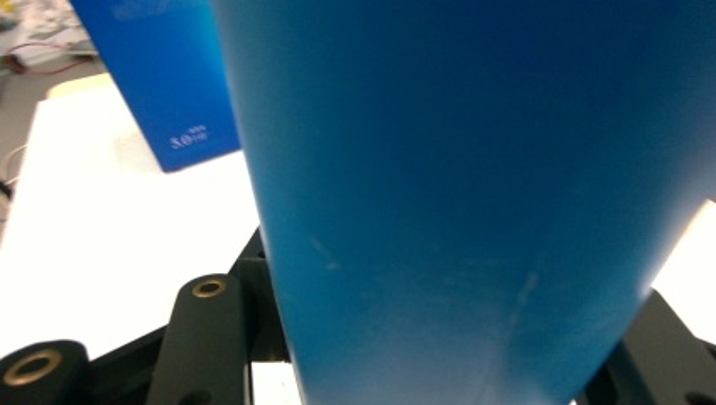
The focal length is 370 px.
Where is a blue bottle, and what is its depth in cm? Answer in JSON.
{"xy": [456, 184], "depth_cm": 4.0}
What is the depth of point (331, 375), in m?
0.070
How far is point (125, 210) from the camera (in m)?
0.332
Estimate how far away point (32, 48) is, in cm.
209.5
